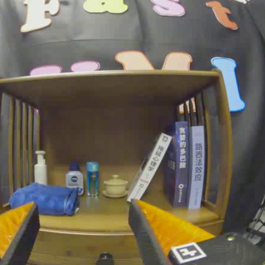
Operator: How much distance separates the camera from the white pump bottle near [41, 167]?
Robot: Estimated at 0.603 m.
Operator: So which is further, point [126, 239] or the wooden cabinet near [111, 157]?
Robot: The wooden cabinet near [111, 157] is further away.
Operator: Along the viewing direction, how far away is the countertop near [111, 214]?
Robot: That's 0.474 m.
